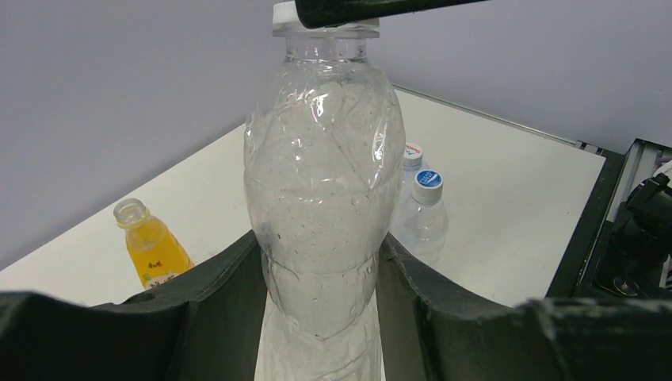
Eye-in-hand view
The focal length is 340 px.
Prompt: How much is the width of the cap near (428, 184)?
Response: Close to 2.9 centimetres.

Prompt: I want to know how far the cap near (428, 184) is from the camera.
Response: 34.7 centimetres.

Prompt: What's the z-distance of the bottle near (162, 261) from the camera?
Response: It's about 37.4 centimetres away.

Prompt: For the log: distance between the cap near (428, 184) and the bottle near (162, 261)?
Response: They're about 29.7 centimetres apart.

